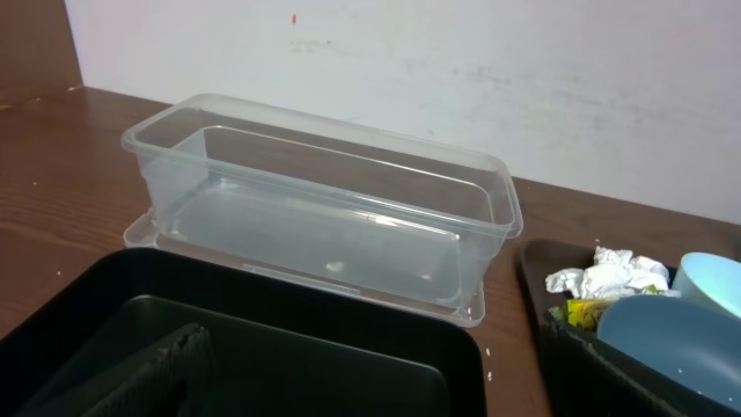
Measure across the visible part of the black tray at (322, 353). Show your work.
Real span ≈ 26.8 cm
Opposite edges: (13, 332), (464, 332)
Apparent span = 464 - 13 = 451 px
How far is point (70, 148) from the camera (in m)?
0.460
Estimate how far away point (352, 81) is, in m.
0.568
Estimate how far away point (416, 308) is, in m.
0.326
